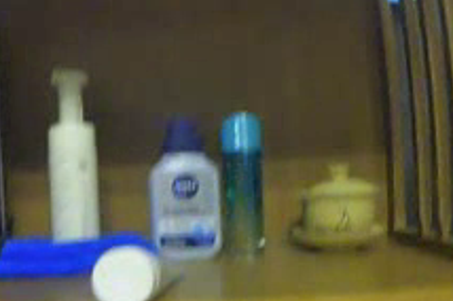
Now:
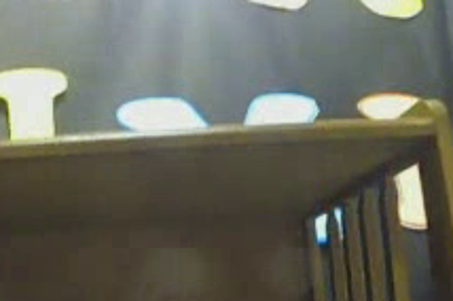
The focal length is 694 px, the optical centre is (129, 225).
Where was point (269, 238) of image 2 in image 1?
out of view
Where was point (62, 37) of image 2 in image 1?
out of view
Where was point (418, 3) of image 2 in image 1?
out of view
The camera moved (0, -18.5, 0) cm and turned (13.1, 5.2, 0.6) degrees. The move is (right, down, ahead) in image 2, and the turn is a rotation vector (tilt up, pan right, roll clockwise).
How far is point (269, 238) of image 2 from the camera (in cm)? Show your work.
In image 1: out of view, so can't triangulate
Depth ≈ 78.5 cm
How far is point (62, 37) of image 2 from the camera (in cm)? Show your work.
In image 1: out of view, so can't triangulate
Depth ≈ 125.5 cm
